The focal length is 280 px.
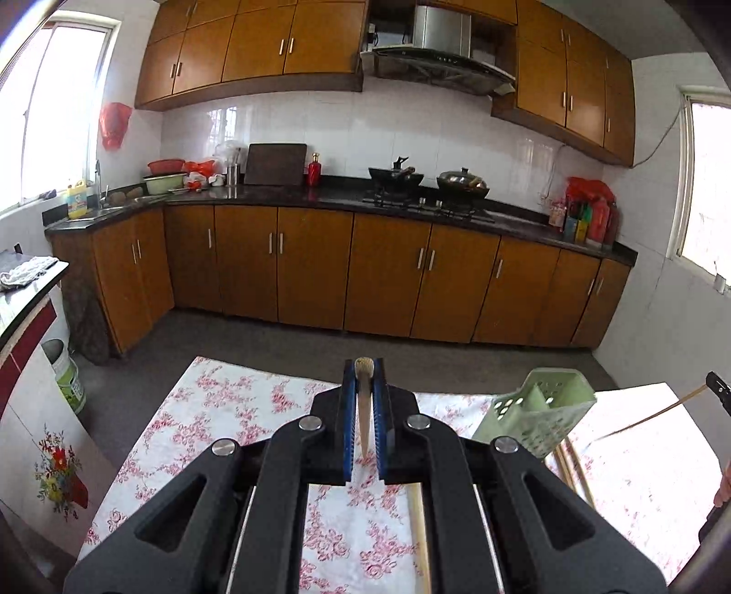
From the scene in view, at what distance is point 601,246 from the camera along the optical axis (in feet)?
4.617

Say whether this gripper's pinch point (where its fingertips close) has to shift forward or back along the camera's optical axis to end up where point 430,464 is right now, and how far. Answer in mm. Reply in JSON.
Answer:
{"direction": "back", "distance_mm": 69}

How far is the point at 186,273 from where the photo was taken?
1452 millimetres

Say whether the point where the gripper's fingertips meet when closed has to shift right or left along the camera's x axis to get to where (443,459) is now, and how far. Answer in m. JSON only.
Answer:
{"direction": "right", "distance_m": 0.021}

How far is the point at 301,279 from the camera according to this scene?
1.441m

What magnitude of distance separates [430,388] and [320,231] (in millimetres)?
928

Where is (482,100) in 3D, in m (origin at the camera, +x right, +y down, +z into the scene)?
(0.785, -1.315, 1.426)

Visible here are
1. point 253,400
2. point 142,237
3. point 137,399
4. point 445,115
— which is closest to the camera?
point 253,400

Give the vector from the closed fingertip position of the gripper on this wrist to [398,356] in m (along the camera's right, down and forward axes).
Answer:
(0.184, 0.288, 1.388)

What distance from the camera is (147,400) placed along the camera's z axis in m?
0.920

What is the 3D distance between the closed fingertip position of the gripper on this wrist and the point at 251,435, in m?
0.278

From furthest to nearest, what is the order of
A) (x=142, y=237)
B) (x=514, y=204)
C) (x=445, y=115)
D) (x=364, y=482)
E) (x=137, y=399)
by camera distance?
(x=514, y=204)
(x=445, y=115)
(x=142, y=237)
(x=137, y=399)
(x=364, y=482)

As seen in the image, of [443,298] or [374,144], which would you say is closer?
[443,298]

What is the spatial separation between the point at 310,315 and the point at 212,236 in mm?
702

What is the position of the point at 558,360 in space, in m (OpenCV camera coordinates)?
(1.317, 0.429, 1.561)

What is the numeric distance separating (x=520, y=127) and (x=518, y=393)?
6.446 ft

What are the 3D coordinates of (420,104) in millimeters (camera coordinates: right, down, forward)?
(358, -1235, 1482)

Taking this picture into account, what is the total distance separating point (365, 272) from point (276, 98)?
135.1 centimetres

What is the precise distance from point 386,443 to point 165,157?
253.7 cm

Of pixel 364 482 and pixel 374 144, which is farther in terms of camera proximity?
pixel 374 144

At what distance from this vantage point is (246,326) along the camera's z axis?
1.573m

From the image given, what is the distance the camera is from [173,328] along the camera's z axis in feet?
4.606

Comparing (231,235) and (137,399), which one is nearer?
(137,399)

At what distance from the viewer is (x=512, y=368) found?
1474mm

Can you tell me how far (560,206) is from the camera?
1596mm

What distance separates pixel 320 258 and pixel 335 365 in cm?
54.1

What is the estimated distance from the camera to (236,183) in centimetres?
166.2
